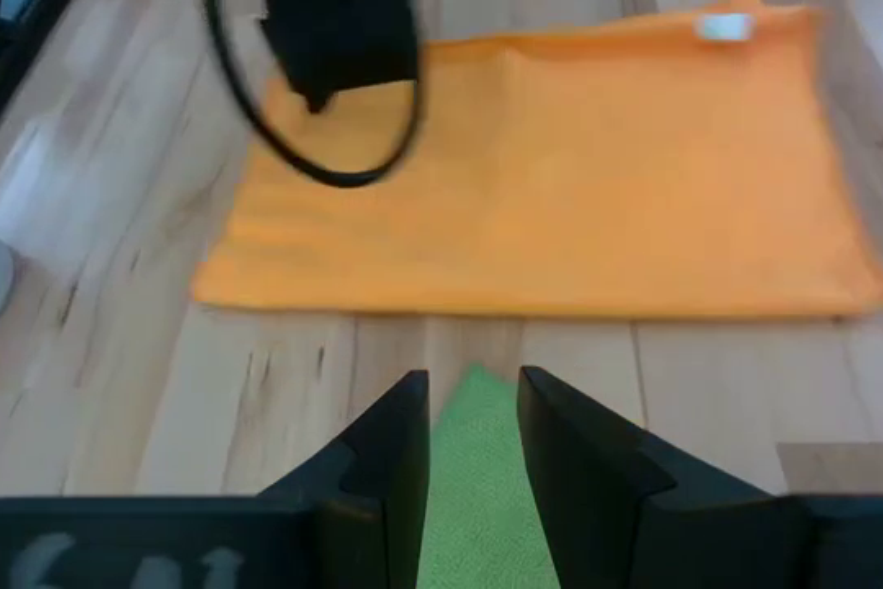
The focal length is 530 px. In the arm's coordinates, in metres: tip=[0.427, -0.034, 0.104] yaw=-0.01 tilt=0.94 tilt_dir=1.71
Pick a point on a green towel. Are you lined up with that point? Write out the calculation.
Green towel: at (484, 548)
Going straight down, the gripper lands at: (509, 503)
Gap right in the picture: about -0.010 m
Gap up in the picture: about -0.015 m
Picture right, in the arm's axes = (cos(yaw), sin(yaw)) = (cos(-0.01), sin(-0.01)) = (1.000, -0.010)
Picture up, in the arm's axes = (-sin(yaw), cos(yaw)) = (0.010, 1.000)
Move = gap right * picture right + gap up * picture up = -0.010 * (1.000, -0.010) + (-0.015) * (0.010, 1.000) = (-0.010, -0.015) m
Target = tip + move = (0.427, -0.034) + (-0.010, -0.015) = (0.417, -0.049) m
Distance to move = sqrt((-0.010)^2 + (-0.015)^2) = 0.018 m
Lined up (within 0.02 m)? 0.018 < 0.02, so yes
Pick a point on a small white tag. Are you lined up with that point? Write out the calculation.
Small white tag: at (720, 26)
Going straight down, the gripper lands at: (509, 503)
Gap right in the picture: about 0.135 m
Gap up in the picture: about 0.230 m
Picture right, in the arm's axes = (cos(yaw), sin(yaw)) = (cos(-0.01), sin(-0.01)) = (1.000, -0.010)
Picture up, in the arm's axes = (-sin(yaw), cos(yaw)) = (0.010, 1.000)
Move = gap right * picture right + gap up * picture up = 0.135 * (1.000, -0.010) + 0.230 * (0.010, 1.000) = (0.137, 0.229) m
Target = tip + move = (0.427, -0.034) + (0.137, 0.229) = (0.564, 0.195) m
Distance to move = sqrt(0.137^2 + 0.229^2) = 0.267 m
Lined up (within 0.02 m)? 0.267 >= 0.02, so no
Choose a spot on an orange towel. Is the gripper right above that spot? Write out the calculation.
Orange towel: at (618, 185)
Going straight down, the gripper lands at: (509, 503)
Gap right in the picture: about 0.067 m
Gap up in the picture: about 0.142 m
Picture right, in the arm's axes = (cos(yaw), sin(yaw)) = (cos(-0.01), sin(-0.01)) = (1.000, -0.010)
Picture up, in the arm's axes = (-sin(yaw), cos(yaw)) = (0.010, 1.000)
Move = gap right * picture right + gap up * picture up = 0.067 * (1.000, -0.010) + 0.142 * (0.010, 1.000) = (0.068, 0.141) m
Target = tip + move = (0.427, -0.034) + (0.068, 0.141) = (0.495, 0.107) m
Distance to move = sqrt(0.068^2 + 0.141^2) = 0.157 m
Lined up (within 0.02 m)? 0.157 >= 0.02, so no
